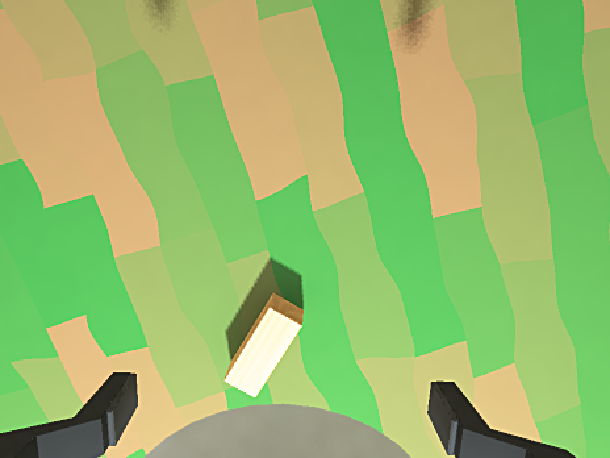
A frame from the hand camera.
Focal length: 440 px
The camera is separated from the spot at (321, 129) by 25.8 cm.
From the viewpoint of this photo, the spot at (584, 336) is 28.2 cm away.
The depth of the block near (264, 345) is 26.4 cm.
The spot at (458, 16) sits 24.3 cm from the camera.
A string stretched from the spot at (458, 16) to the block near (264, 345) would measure 21.3 cm.
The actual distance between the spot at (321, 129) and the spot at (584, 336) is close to 20.9 cm.
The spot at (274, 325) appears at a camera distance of 26.1 cm.
